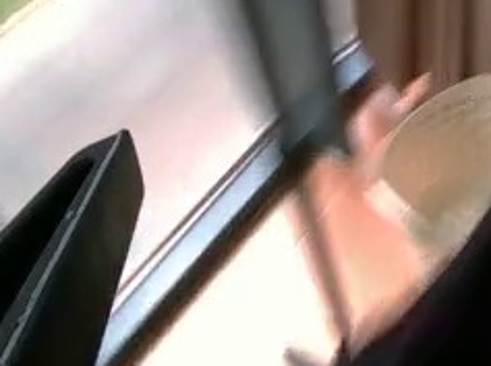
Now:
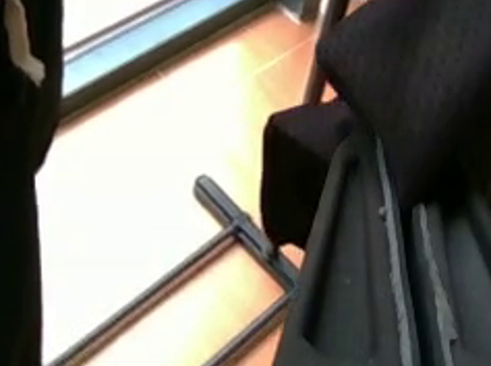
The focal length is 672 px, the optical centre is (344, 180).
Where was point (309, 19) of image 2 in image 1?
[351, 149]
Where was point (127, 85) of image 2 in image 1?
[203, 269]
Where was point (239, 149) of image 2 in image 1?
[314, 301]
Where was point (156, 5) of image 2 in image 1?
[209, 188]
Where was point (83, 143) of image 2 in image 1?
[177, 336]
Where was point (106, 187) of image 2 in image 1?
out of view
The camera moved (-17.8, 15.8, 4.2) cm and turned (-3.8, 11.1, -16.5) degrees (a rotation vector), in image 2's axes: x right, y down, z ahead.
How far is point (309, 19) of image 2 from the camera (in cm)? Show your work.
Same point in image 1: (351, 149)
Lens distortion: small
Without the rotation = (351, 149) rotated by (3.8, -11.1, 16.5) degrees = (236, 88)
Parallax in x = 236 - 309 = -73 px
Pixels from centre = 236 - 344 = -108 px
Depth = (focal length * move right - pixels from centre * move ahead) / parallax = (672 * (-17.8) - (-108) * 4.2) / (-73) = (-11961.6 - (-453.6)) / (-73) = -11508 / (-73) = 157.6 cm
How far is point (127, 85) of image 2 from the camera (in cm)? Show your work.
Same point in image 1: (203, 269)
Lens distortion: small
Without the rotation = (203, 269) rotated by (3.8, -11.1, 16.5) degrees = (48, 163)
Parallax in x = 48 - 127 = -79 px
Pixels from centre = 48 - 344 = -296 px
Depth = (focal length * move right - pixels from centre * move ahead) / parallax = (672 * (-17.8) - (-296) * 4.2) / (-79) = (-11961.6 - (-1243.2)) / (-79) = -10718.4 / (-79) = 135.7 cm
